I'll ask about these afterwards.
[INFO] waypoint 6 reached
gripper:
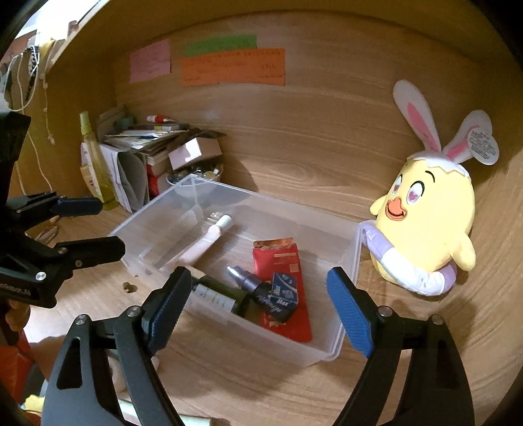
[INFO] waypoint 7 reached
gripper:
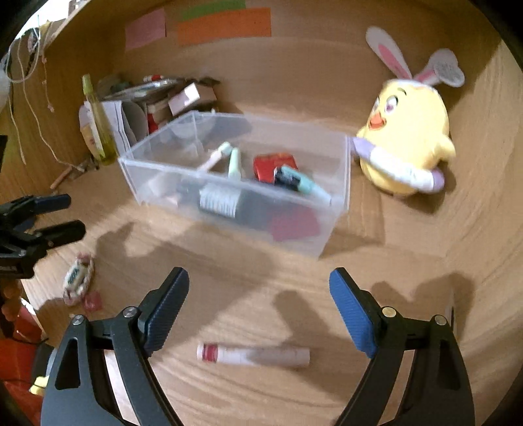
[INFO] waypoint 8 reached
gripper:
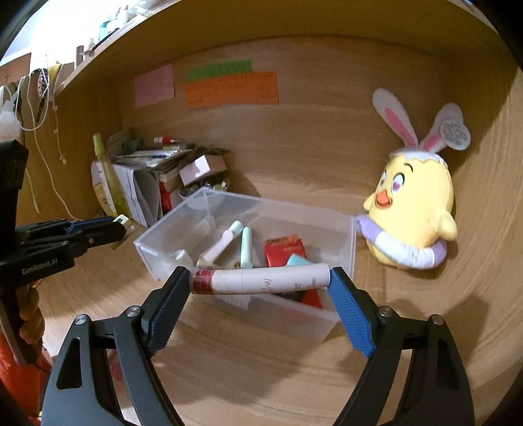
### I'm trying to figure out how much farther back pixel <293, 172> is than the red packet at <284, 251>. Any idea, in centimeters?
11.2 centimetres

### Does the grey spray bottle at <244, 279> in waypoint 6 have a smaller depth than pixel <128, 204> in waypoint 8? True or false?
True

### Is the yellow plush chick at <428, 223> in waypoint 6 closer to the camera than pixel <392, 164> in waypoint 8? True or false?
True

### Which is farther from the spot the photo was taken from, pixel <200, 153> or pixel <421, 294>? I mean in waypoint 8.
Pixel <200, 153>

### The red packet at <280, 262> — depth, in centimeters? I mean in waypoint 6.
23.4 centimetres

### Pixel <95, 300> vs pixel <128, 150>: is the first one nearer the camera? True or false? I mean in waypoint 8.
True

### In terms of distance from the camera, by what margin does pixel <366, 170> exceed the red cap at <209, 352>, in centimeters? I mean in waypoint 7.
13.2 centimetres

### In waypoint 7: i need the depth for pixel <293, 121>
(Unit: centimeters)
36.5 centimetres

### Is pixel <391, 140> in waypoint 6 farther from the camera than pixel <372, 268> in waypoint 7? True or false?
True

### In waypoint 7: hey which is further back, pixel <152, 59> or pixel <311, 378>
Pixel <152, 59>

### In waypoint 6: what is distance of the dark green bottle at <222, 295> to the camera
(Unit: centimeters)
17.9 centimetres

